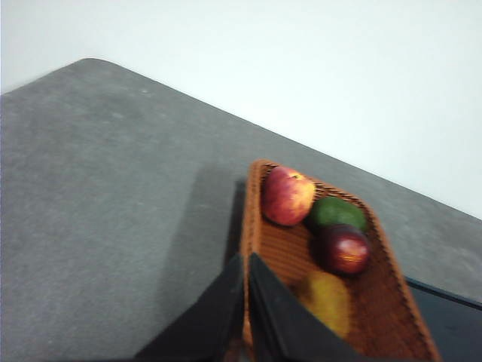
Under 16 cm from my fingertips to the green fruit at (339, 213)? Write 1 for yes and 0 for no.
0
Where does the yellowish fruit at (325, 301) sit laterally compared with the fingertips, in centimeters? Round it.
Just about 7 cm to the right.
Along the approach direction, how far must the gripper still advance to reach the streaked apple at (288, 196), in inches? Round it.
I'd say 11 in.
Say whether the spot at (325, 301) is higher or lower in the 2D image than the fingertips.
The spot at (325, 301) is lower in the 2D image.
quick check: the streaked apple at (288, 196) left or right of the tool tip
Right, that's it.
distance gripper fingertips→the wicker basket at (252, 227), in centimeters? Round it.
That's about 23 cm.
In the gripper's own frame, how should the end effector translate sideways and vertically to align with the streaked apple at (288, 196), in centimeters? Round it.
The alignment correction needed for the streaked apple at (288, 196) in the gripper's own frame is 5 cm to the right and 9 cm down.
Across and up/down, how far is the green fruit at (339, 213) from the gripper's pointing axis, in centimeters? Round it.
Aligning the claw with the green fruit at (339, 213) in the end effector's frame takes 12 cm to the right and 13 cm down.
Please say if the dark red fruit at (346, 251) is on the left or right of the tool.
right
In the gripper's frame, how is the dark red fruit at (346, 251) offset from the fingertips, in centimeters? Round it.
The gripper should go 11 cm to the right, 14 cm down and 24 cm forward.
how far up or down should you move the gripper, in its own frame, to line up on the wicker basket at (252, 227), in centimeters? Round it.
The up/down offset of the wicker basket at (252, 227) from the tool axis, in the tool frame, is 10 cm down.
